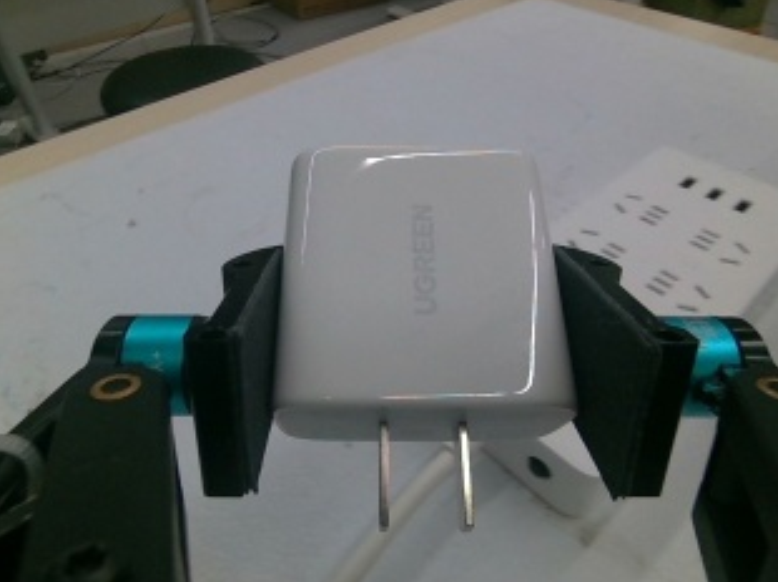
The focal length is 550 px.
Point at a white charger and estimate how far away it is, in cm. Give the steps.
Position in the image: (422, 357)
Edges: (279, 338), (565, 338)
Apparent size = 565 − 279 = 286 px
Physical size ≈ 4.9 cm
Depth = focal length × physical size ÷ apparent size = 550 × 4.9 ÷ 286 = 9.4 cm
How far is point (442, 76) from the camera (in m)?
0.47
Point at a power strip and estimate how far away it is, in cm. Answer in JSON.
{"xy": [696, 227], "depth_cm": 26.2}
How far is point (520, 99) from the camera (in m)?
0.43
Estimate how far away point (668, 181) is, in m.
0.29
